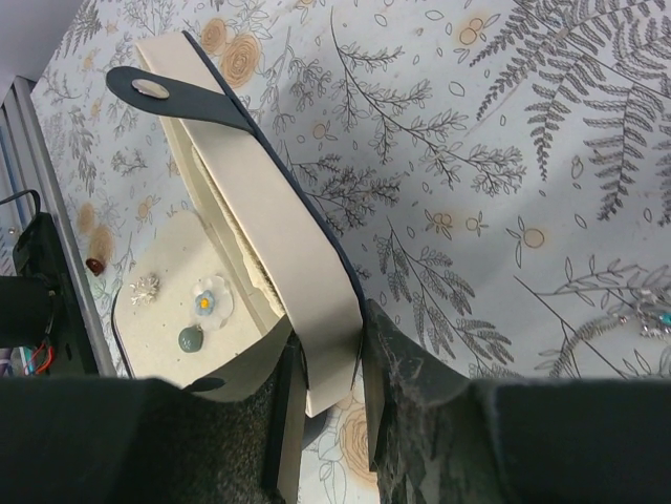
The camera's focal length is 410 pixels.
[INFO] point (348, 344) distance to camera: 11.8 cm
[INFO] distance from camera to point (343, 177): 23.2 cm
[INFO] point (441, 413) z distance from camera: 4.4 cm
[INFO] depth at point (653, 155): 15.8 cm
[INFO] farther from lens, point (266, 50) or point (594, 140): point (266, 50)
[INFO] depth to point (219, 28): 30.1 cm
